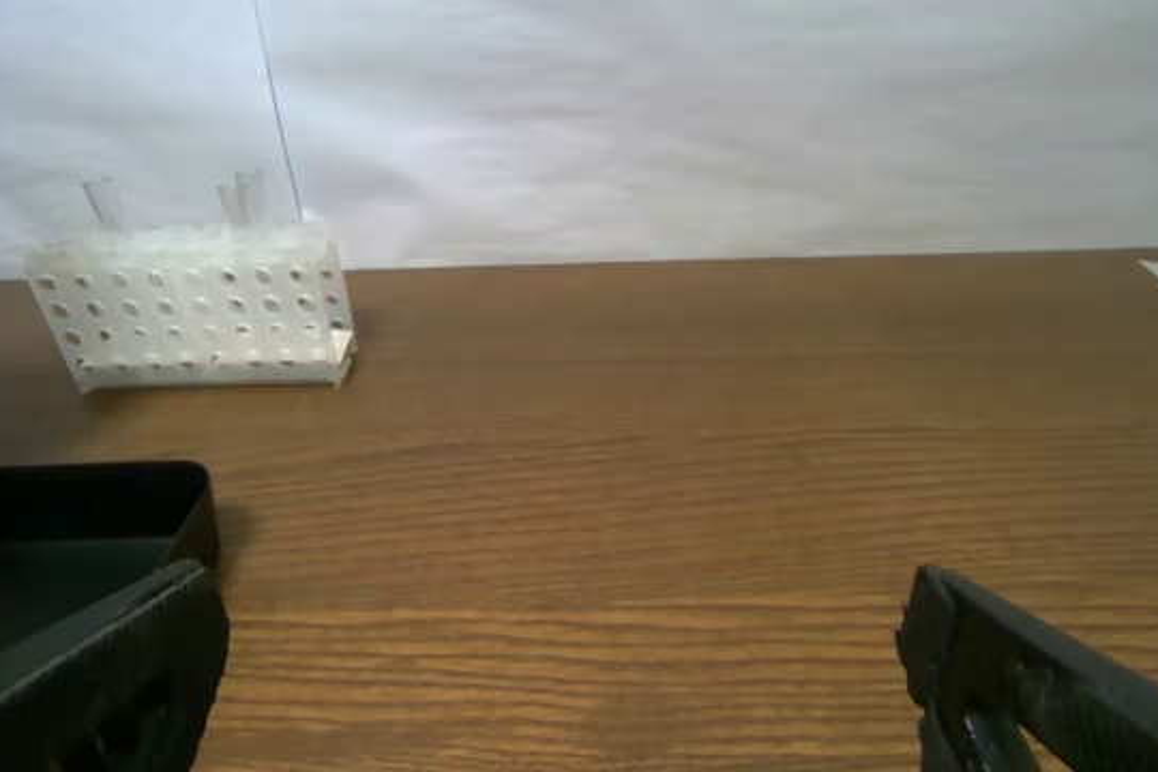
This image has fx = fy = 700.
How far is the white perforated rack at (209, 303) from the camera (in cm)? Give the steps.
Real size ~ 18.8 cm
Edge pixels: (40, 305), (347, 295)
Size in pixels = sqrt((347 - 40)**2 + (305 - 295)**2) = 307 px
Distance = focal length * real size / size in pixels = 700 * 18.8 / 307 = 42.9 cm
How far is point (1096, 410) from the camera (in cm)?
41.9
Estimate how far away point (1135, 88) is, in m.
0.549
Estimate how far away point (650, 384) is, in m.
0.455
